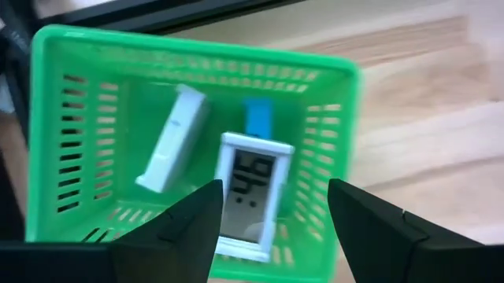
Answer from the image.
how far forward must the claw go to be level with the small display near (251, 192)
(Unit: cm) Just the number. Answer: 1.6
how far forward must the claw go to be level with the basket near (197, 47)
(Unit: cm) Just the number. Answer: 2.6
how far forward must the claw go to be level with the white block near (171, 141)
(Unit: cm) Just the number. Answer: 3.6
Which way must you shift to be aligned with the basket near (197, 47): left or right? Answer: left
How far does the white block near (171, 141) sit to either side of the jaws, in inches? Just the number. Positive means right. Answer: -2.2
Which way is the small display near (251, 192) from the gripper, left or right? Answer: left
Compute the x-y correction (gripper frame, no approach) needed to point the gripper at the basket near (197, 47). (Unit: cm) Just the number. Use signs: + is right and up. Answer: (-3.6, 5.7)
